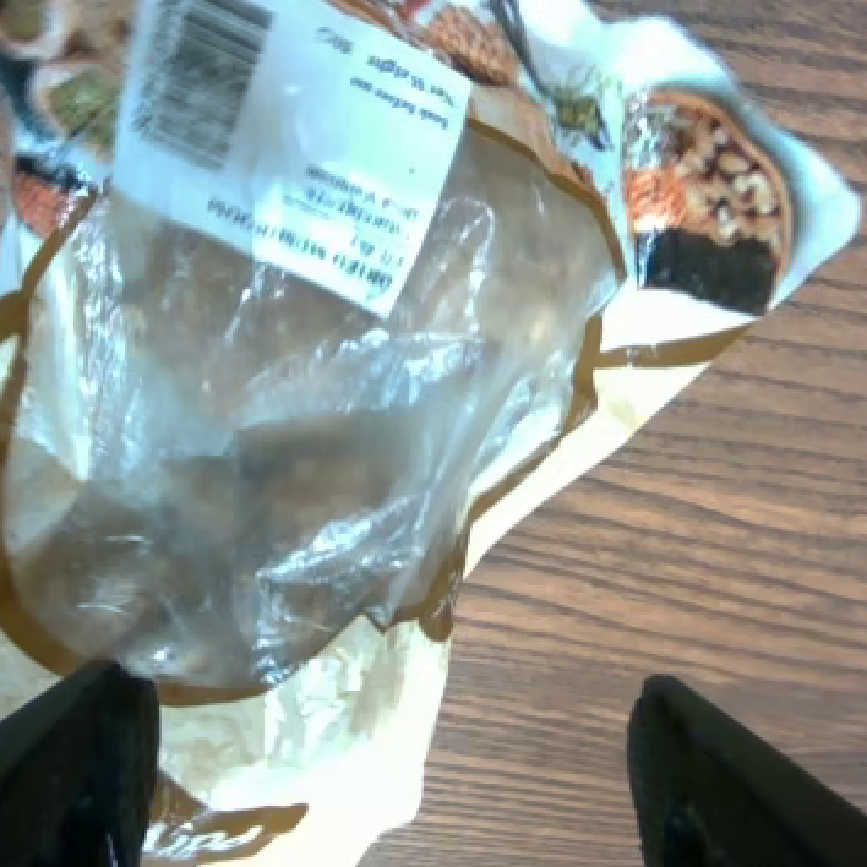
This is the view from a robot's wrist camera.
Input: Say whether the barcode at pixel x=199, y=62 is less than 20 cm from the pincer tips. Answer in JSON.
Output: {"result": true}
